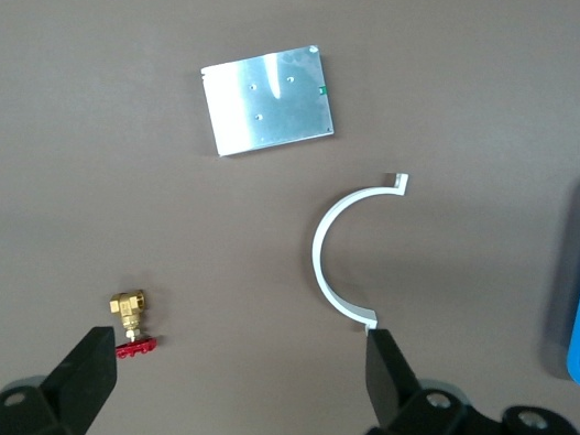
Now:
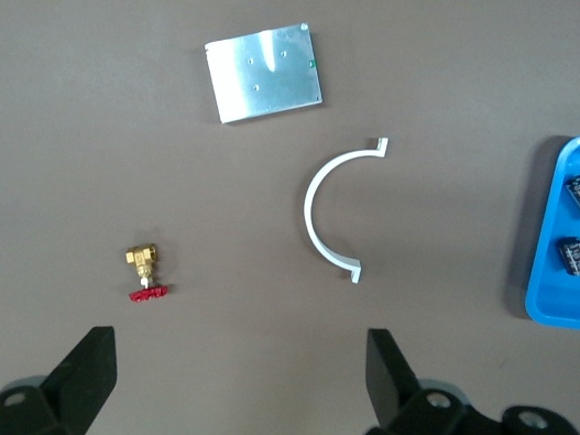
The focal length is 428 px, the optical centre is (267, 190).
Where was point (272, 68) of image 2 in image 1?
[277, 95]
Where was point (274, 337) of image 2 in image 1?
[277, 397]
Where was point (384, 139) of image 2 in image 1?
[403, 175]
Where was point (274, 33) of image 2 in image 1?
[279, 56]
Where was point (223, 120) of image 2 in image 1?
[222, 153]
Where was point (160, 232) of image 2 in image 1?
[149, 277]
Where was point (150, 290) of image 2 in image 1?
[136, 345]
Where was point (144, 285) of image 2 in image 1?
[130, 338]
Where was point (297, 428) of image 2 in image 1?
out of view
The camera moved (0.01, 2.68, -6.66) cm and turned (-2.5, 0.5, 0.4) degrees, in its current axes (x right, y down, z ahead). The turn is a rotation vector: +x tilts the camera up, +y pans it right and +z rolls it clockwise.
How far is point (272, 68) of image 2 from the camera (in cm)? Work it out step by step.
In image 1: (277, 95)
Lens distortion: small
Without the rotation = (277, 95) rotated by (2.5, -0.5, -0.4) degrees = (273, 75)
Parallax in y = 75 - 68 = 7 px, too small to triangulate
Estimated depth: about 52.9 cm
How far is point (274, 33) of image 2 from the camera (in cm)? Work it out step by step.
In image 1: (279, 56)
Lens distortion: small
Without the rotation = (279, 56) rotated by (2.5, -0.5, -0.4) degrees = (274, 35)
Parallax in y = 35 - 33 = 2 px, too small to triangulate
Estimated depth: about 52.3 cm
